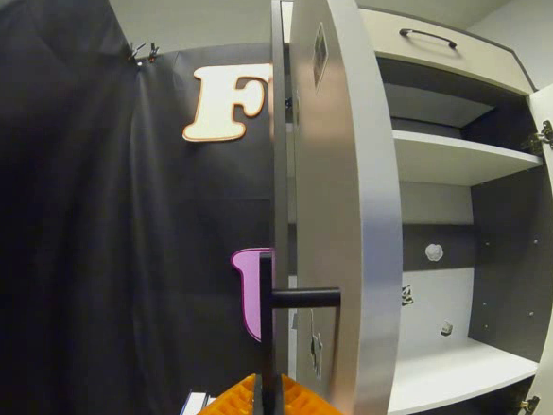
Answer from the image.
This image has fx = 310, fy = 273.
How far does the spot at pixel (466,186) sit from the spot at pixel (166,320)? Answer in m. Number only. 0.438
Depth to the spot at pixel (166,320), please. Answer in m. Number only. 0.354
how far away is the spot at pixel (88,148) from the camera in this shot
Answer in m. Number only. 0.343
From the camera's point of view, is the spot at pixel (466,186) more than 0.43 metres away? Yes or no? no
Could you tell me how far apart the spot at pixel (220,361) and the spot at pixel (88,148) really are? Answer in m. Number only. 0.372
